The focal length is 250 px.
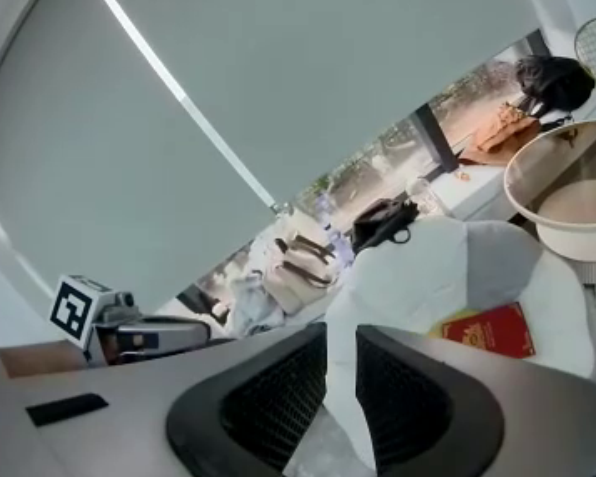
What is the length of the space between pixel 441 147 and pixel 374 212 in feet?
1.58

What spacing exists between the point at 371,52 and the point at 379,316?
103.3 cm

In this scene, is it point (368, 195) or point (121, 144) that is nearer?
point (121, 144)

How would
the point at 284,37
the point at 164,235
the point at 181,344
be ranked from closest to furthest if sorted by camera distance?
1. the point at 181,344
2. the point at 284,37
3. the point at 164,235

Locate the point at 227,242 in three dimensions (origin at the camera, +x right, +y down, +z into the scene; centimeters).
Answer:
(-34.1, 2.3, 123.2)

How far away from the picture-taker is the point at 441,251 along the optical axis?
76.6 centimetres

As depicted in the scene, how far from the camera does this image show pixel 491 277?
0.68 m

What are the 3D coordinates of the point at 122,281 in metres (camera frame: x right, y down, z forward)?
(-1.020, 0.264, 1.364)

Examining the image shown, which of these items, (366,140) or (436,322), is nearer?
(436,322)

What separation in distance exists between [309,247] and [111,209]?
1.02 meters

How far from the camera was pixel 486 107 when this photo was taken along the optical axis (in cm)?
104.3

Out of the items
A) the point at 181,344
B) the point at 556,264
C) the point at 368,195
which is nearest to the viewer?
the point at 181,344

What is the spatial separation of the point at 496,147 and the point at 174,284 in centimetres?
176.6

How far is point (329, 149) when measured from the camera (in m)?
1.02

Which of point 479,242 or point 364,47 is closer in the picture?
point 479,242

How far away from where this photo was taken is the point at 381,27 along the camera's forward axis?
0.77m

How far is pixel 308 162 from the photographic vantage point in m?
1.05

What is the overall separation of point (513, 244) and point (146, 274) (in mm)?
1679

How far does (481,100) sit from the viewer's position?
1.05 m

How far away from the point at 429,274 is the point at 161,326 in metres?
0.79

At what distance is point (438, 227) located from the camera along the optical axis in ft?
2.55

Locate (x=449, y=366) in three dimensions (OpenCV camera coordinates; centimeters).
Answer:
(4.6, 4.1, 6.7)

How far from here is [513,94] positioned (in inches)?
38.32
